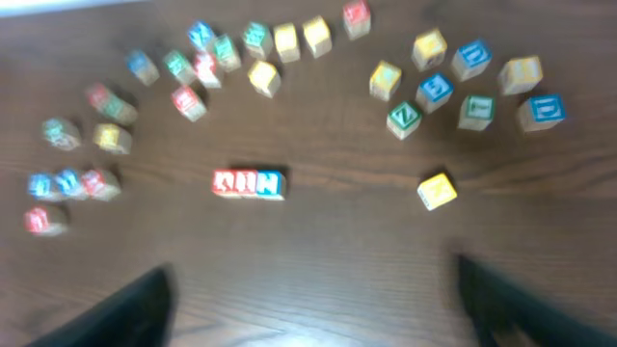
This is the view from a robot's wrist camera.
The answer for where the red-edged block at (357, 13) is vertically in the image relative to the yellow block at (436, 189) is up.
The position of the yellow block at (436, 189), relative to the green-edged block at (406, 115) in the camera's left/right, up/down and forward/back directions, is 2.5 centimetres right, 8.9 centimetres down and 2.7 centimetres back.
